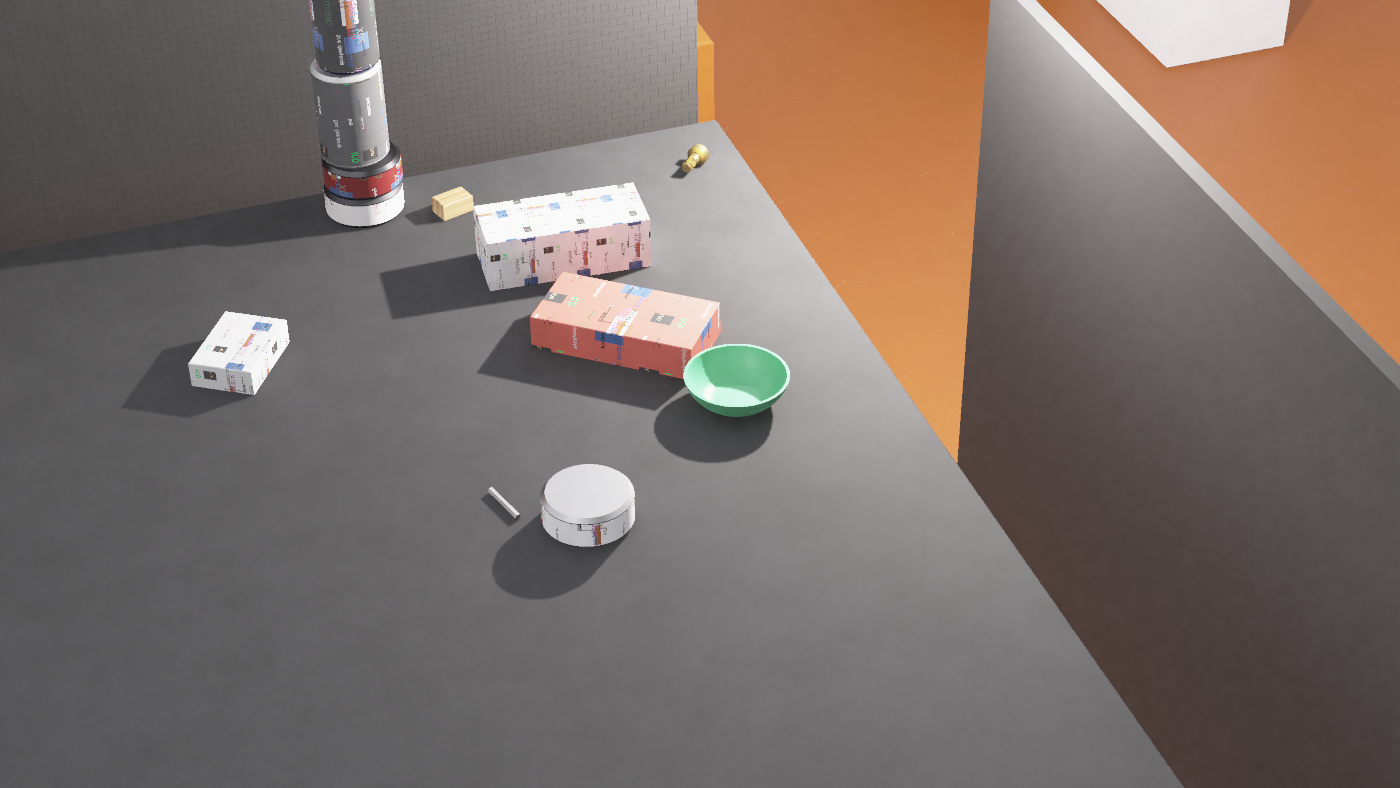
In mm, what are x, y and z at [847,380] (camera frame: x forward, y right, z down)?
(2319, 145, -13)

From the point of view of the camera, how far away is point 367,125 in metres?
2.483

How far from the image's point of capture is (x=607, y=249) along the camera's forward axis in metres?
2.456

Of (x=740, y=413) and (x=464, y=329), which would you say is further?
(x=464, y=329)

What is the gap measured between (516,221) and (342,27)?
0.265 meters

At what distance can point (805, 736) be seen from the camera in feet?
6.333

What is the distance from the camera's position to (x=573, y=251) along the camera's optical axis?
244.6cm

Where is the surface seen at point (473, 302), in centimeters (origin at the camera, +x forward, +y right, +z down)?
(243.3, -23.4, -9.4)

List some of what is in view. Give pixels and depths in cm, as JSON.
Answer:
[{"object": "bowl", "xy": [736, 379], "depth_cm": 231.4}, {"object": "box", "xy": [562, 236], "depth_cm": 243.1}]

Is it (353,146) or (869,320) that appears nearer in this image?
(353,146)

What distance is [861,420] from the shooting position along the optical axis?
7.440 feet

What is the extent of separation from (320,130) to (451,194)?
0.160 m

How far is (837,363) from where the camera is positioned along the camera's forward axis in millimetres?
2342

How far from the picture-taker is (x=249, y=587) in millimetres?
2083

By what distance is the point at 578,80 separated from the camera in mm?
2744

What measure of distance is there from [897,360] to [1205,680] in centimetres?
90.8

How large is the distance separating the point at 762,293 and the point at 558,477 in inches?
15.57

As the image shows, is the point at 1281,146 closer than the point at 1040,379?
No
